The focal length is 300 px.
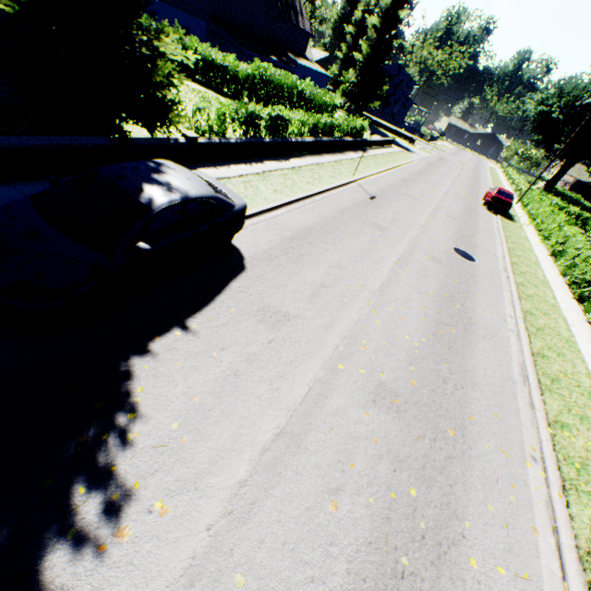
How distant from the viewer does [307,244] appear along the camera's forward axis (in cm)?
902

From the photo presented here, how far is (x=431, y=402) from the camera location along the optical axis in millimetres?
5820

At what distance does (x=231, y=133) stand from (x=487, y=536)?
17.4 meters

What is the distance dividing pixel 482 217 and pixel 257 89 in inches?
745

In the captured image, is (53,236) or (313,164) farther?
(313,164)

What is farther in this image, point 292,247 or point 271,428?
point 292,247

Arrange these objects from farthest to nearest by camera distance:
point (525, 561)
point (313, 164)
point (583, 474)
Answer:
point (313, 164)
point (583, 474)
point (525, 561)

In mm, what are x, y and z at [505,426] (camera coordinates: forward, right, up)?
(6031, 4288, -2667)

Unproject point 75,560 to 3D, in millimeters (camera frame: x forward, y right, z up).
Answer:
(2744, -2045, -2465)

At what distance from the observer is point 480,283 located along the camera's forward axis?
11.4 metres

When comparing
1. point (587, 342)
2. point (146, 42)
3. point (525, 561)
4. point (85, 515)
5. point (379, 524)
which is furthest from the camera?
point (587, 342)

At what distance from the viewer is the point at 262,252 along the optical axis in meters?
7.84

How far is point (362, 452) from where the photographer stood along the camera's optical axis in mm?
4527

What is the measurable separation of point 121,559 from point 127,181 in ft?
16.6

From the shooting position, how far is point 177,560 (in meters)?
2.97

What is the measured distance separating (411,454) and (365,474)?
100cm

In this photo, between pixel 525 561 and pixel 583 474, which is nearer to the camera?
pixel 525 561

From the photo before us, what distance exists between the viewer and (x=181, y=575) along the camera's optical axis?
2902mm

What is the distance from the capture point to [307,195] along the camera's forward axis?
12.0m

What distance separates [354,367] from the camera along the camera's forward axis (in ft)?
19.1

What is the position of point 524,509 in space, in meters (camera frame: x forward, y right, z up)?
(4.75, 3.67, -3.44)

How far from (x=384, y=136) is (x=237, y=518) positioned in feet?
150

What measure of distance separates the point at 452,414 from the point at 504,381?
2.47 metres
